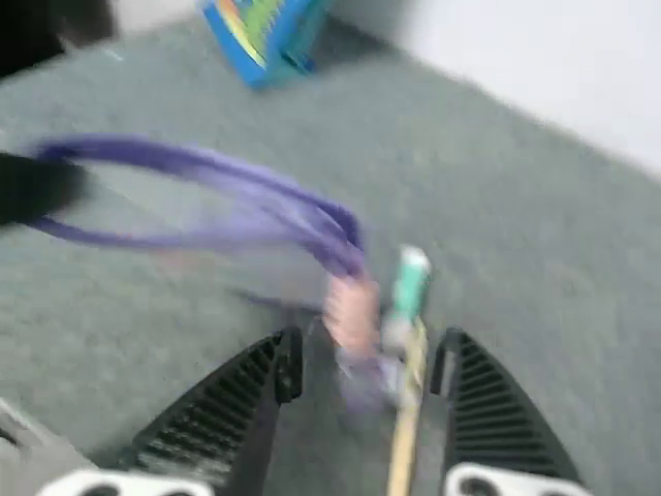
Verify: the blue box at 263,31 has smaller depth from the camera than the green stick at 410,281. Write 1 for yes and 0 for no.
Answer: 0
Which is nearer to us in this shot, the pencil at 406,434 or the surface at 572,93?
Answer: The pencil at 406,434
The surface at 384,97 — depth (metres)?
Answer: 0.498 metres
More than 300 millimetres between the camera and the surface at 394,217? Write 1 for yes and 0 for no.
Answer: 1
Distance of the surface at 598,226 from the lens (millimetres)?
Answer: 391 millimetres
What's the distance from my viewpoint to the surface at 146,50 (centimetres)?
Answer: 55.4 centimetres
